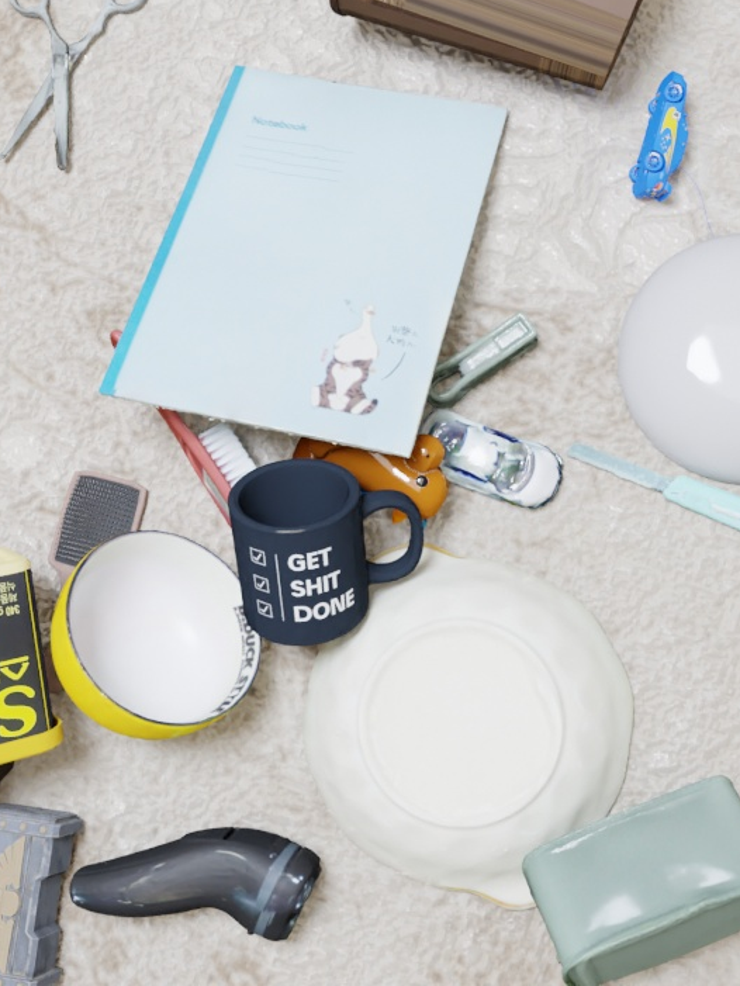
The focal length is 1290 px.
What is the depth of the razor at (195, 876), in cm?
72.5
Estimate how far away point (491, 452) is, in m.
0.741
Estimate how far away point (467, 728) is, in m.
0.686
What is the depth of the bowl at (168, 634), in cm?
73.0
